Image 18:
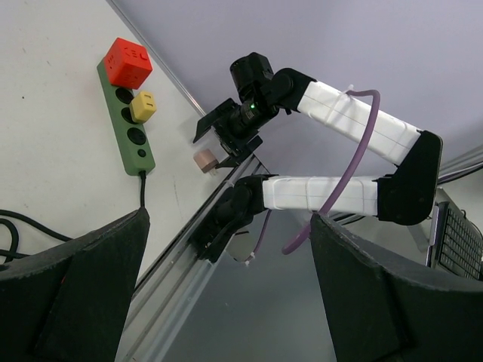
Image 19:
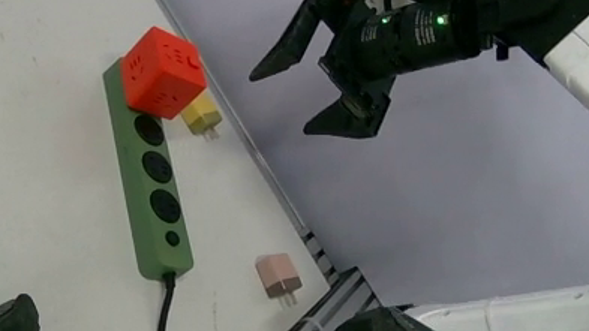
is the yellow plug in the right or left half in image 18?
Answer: left
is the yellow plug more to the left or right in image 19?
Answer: left
